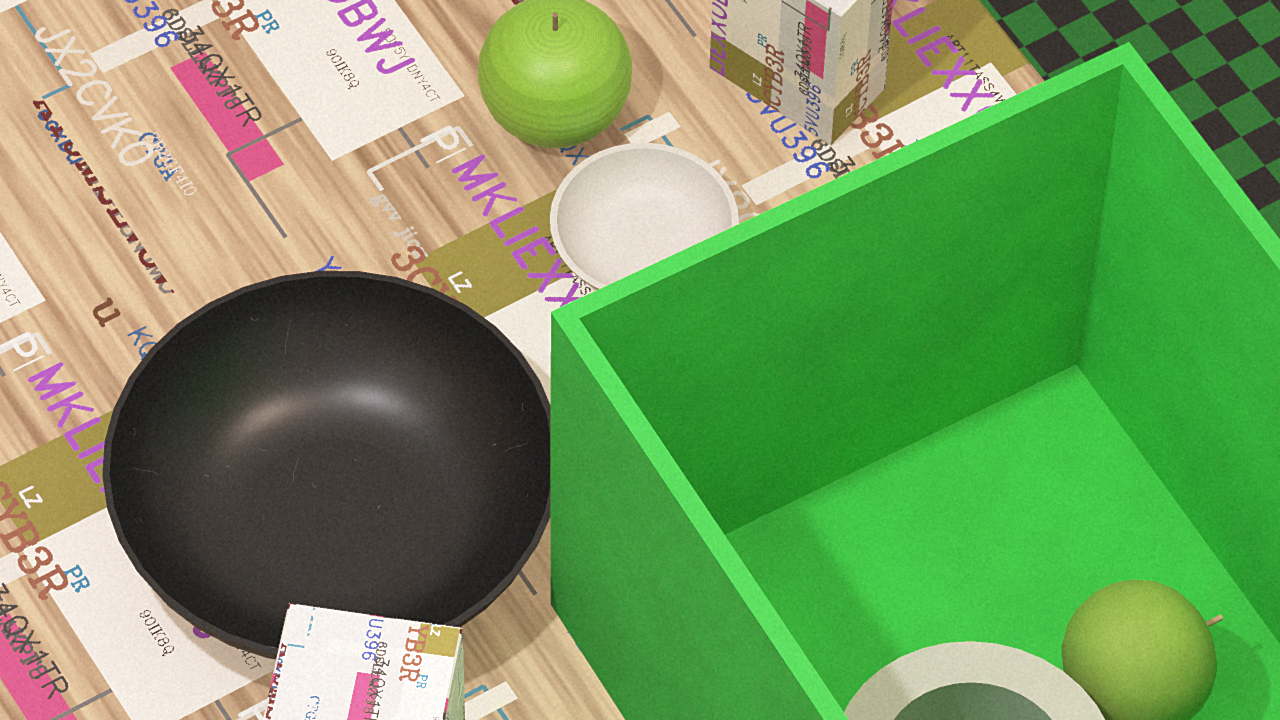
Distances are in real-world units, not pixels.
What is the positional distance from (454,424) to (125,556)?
14.8 centimetres

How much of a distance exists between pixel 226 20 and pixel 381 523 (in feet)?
0.896

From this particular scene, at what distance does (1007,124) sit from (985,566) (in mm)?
225

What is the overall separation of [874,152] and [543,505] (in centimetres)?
25.6

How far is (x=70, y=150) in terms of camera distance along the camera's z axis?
230.5 centimetres

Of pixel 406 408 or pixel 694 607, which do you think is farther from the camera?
pixel 406 408

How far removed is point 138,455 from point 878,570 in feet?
1.019

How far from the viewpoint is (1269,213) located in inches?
127.81

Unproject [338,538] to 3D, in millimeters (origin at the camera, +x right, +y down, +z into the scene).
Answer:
(-125, 74, 2195)

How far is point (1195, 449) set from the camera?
7.114 feet

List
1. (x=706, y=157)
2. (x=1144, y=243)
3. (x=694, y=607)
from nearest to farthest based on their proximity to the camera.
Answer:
1. (x=694, y=607)
2. (x=1144, y=243)
3. (x=706, y=157)

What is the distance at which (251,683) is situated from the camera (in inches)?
85.10

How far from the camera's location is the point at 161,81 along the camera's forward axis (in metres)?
2.326

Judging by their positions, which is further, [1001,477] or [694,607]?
[1001,477]

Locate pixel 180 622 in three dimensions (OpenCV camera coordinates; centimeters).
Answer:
(-18.9, 10.8, 217.7)

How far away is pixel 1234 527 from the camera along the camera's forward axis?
216.6cm

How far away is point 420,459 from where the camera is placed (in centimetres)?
221.6

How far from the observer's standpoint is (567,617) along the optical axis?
2.168 m

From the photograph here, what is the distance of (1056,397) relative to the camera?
223.9cm

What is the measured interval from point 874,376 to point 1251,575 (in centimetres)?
17.6

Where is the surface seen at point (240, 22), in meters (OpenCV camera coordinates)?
(-0.177, -0.150, 2.344)

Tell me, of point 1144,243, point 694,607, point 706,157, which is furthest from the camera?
point 706,157
